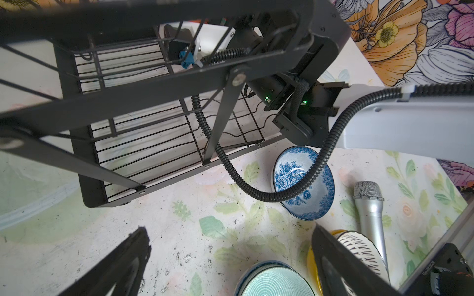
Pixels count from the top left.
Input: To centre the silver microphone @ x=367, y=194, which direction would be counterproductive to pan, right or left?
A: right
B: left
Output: B
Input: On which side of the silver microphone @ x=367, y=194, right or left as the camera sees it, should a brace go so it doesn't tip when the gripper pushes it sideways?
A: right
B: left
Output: A
